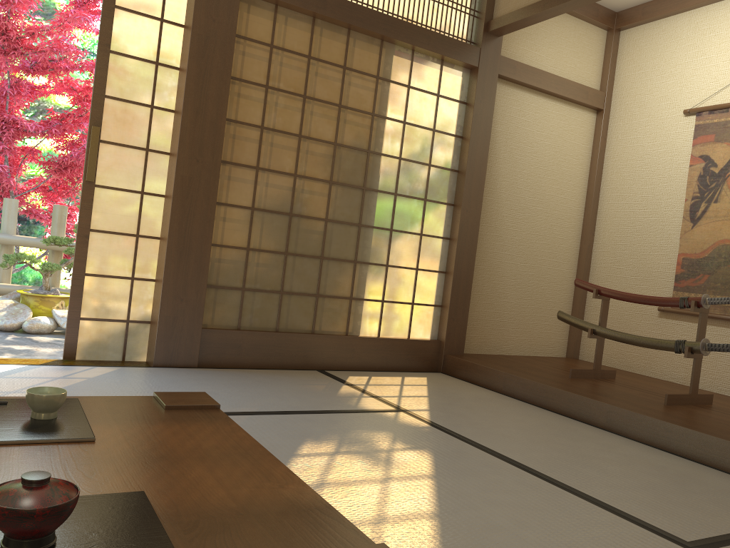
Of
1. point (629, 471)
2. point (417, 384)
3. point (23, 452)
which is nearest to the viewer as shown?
point (23, 452)

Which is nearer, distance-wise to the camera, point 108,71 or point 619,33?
point 108,71

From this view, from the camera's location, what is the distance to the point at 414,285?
4536mm

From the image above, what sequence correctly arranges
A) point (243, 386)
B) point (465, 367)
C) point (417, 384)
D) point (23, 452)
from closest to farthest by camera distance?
1. point (23, 452)
2. point (243, 386)
3. point (417, 384)
4. point (465, 367)

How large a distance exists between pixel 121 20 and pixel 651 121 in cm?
387

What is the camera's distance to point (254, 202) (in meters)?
3.89

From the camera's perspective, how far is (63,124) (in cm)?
616

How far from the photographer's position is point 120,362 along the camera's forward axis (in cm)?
363

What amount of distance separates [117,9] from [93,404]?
2.85 m

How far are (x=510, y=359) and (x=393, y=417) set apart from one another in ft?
6.32

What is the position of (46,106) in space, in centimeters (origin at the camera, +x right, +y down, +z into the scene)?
(-447, -235, 887)

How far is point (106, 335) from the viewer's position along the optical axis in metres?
3.63

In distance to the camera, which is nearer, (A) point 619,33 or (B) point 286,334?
(B) point 286,334

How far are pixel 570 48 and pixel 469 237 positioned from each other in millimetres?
1851

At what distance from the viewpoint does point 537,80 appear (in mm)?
4859

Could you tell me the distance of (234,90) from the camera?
378 centimetres

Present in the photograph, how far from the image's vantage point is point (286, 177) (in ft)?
13.1

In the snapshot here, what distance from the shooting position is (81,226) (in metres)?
3.51

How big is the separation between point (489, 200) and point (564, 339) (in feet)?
4.70

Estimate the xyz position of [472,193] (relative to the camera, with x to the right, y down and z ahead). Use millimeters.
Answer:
(784, -591, 4620)

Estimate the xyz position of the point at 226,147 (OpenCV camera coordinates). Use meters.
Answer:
(-0.83, -0.76, 3.78)

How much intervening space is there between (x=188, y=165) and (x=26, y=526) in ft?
10.1
